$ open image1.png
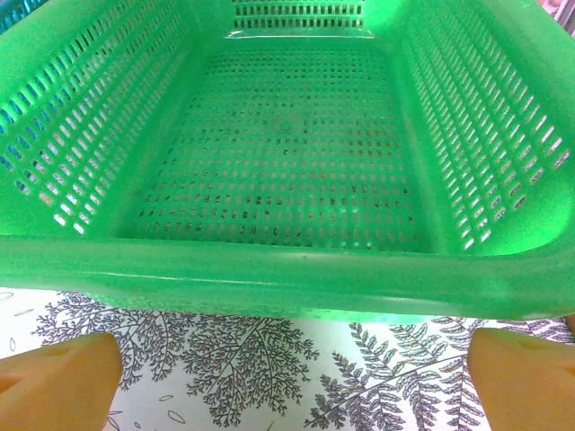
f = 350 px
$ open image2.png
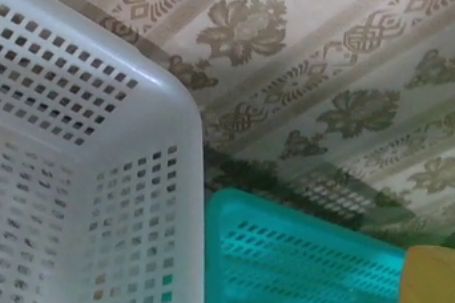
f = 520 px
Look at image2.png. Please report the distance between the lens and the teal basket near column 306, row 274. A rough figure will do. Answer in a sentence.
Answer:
The depth is 474 mm.
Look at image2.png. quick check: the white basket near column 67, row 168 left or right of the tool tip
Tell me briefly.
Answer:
Left!
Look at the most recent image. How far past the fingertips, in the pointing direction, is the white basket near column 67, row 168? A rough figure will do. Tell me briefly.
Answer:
Something like 270 mm.
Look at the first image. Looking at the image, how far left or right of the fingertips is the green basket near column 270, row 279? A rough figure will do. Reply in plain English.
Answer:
6 mm to the left to line up with the green basket near column 270, row 279.
